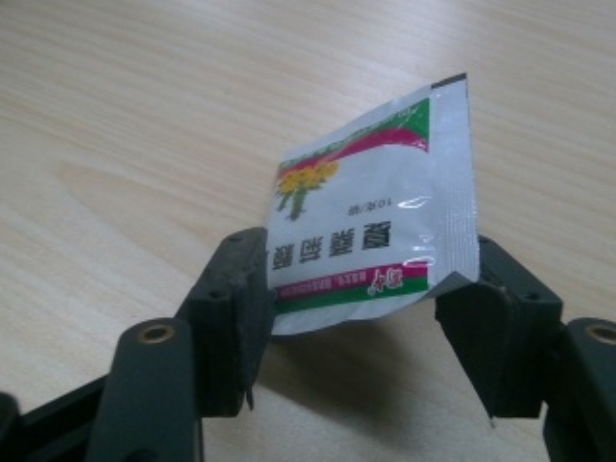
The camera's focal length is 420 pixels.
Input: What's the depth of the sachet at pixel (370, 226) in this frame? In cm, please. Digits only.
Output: 10.0
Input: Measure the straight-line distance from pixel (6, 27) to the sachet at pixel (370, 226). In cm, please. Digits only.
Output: 18.9
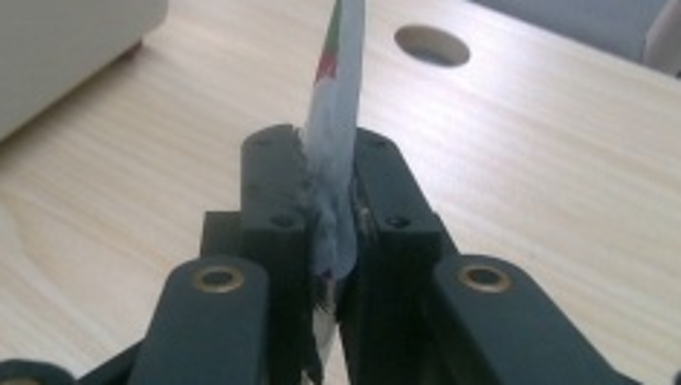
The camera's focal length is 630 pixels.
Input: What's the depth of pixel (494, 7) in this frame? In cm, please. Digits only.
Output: 186.6
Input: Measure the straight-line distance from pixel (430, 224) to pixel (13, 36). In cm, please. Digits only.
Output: 19.9
